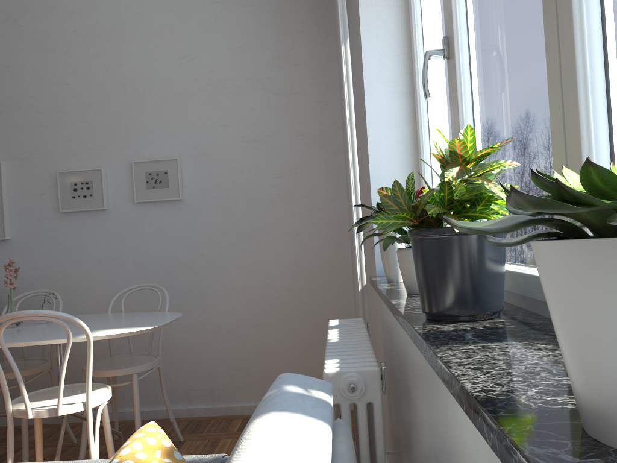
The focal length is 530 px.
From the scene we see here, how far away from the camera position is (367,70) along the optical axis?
2.39 m

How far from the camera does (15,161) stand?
11.8ft

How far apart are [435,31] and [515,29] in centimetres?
91

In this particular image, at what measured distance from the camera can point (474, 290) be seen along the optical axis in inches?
39.7

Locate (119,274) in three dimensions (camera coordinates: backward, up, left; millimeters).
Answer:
(-3574, -222, 1268)

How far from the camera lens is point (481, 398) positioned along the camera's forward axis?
553 millimetres

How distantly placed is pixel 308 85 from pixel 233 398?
2.12 meters

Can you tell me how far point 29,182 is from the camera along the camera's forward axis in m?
3.61

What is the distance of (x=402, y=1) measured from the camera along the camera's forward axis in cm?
238

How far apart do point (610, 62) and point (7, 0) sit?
13.1 feet

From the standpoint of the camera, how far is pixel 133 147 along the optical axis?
3.57 m

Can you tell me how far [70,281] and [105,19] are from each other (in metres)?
1.77

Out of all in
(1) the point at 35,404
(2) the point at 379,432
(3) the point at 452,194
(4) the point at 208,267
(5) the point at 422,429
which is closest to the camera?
(3) the point at 452,194

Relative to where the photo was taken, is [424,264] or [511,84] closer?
[424,264]

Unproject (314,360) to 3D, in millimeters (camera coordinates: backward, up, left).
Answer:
(-3504, -782, -38)

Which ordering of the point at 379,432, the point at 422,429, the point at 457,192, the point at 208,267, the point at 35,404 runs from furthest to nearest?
the point at 208,267, the point at 35,404, the point at 379,432, the point at 422,429, the point at 457,192

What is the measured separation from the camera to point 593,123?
0.81 m

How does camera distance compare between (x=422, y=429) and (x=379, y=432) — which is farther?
(x=379, y=432)

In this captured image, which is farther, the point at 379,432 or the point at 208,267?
the point at 208,267

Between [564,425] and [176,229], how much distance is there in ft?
10.8

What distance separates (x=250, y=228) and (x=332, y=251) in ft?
1.84

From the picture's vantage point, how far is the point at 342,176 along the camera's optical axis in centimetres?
349

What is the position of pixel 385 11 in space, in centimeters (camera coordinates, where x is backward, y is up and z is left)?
(-238, 102, -35)
